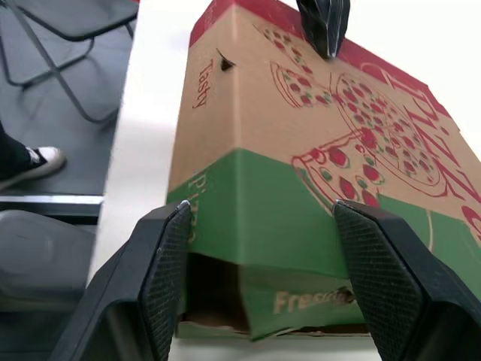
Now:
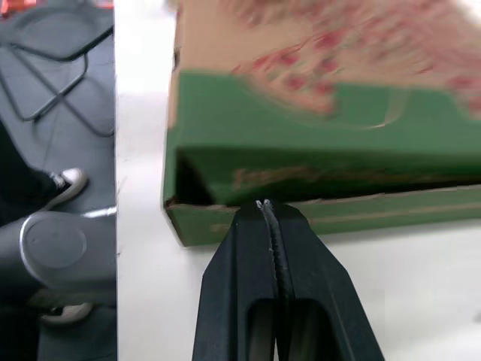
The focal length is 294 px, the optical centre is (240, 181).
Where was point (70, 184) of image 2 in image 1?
[45, 162]
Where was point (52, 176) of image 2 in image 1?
[28, 150]
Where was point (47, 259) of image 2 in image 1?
[7, 263]
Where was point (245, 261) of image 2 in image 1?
on the gripper
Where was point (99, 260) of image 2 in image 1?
[62, 271]
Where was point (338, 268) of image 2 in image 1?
on the gripper
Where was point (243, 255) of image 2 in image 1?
on the gripper
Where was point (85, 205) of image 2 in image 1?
[55, 188]
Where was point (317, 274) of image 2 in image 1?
on the gripper
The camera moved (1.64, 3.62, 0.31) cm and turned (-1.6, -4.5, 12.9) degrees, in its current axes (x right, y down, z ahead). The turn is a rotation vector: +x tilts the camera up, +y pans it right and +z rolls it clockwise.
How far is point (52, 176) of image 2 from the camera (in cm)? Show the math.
Same point in image 1: (28, 150)
Lens distortion: small
Without the rotation = (28, 150) rotated by (1.6, 4.5, -12.9) degrees = (59, 187)
Disparity in y = 187 − 176 = 11 px
Pixels from centre = 187 − 181 = 6 px
Depth = (focal length × move down − pixels from centre × move ahead) ÷ disparity = (294 × 3.62 − 6 × 0.31) ÷ 11 = (1064.28 − 1.86) ÷ 11 = 1062.42 ÷ 11 = 96.6 cm
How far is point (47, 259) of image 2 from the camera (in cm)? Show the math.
Same point in image 1: (7, 263)
Lens distortion: small
Without the rotation = (7, 263) rotated by (1.6, 4.5, -12.9) degrees = (65, 294)
Disparity in y = 294 − 259 = 35 px
Pixels from centre = 294 − 181 = 113 px
Depth = (focal length × move down − pixels from centre × move ahead) ÷ disparity = (294 × 3.62 − 113 × 0.31) ÷ 35 = (1064.28 − 35.03) ÷ 35 = 1029.25 ÷ 35 = 29.4 cm
